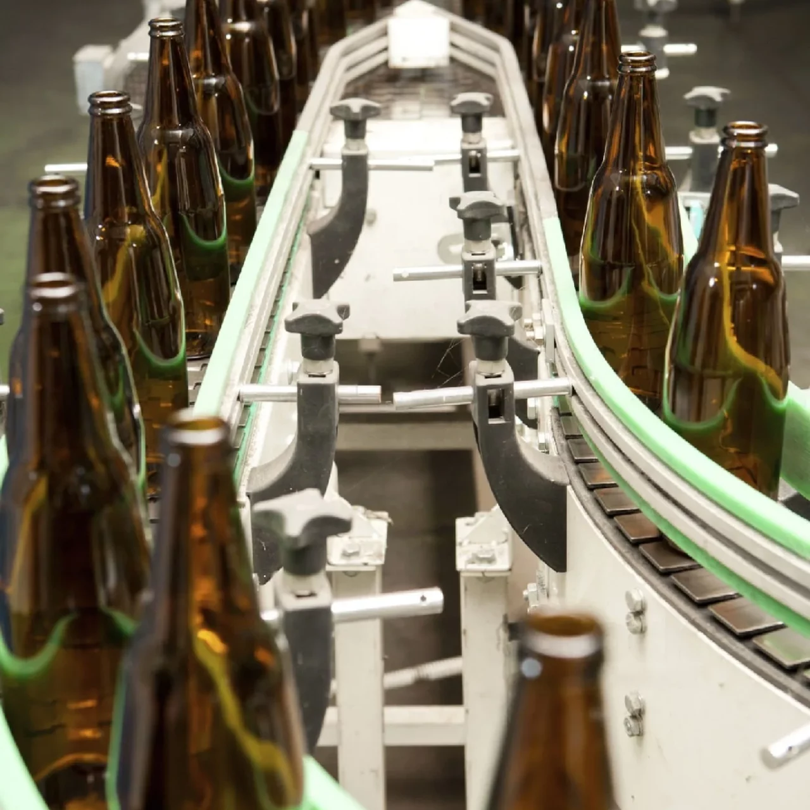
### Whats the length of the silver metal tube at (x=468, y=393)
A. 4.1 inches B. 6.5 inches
A.

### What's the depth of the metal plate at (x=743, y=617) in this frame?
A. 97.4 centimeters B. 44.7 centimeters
A.

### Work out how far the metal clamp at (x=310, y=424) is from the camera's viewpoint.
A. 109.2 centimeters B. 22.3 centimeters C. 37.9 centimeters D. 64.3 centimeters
A.

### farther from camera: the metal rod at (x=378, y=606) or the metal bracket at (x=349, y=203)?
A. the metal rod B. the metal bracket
B.

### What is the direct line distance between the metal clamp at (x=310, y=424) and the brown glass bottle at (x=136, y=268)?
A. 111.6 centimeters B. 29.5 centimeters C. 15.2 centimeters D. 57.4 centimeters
C.

